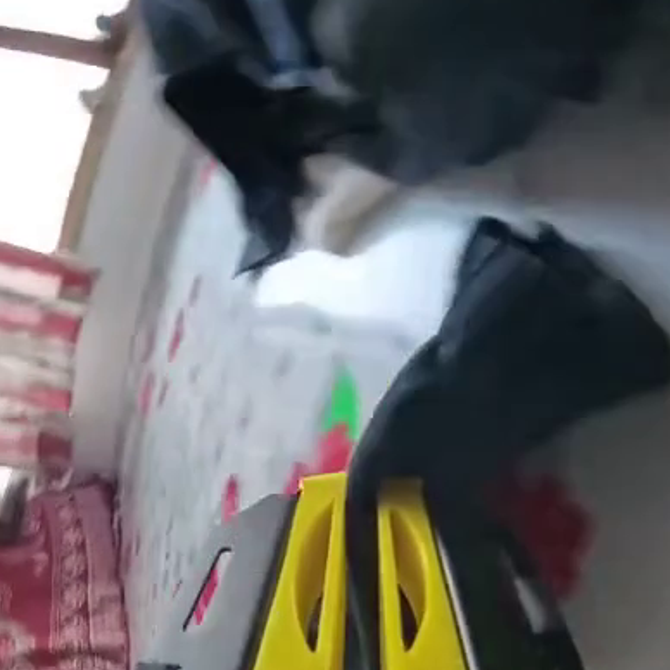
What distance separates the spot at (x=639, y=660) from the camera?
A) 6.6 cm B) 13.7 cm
B
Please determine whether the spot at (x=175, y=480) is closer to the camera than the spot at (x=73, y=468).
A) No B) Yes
B
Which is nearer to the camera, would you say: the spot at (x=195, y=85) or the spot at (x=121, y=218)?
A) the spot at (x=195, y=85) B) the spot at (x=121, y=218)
A
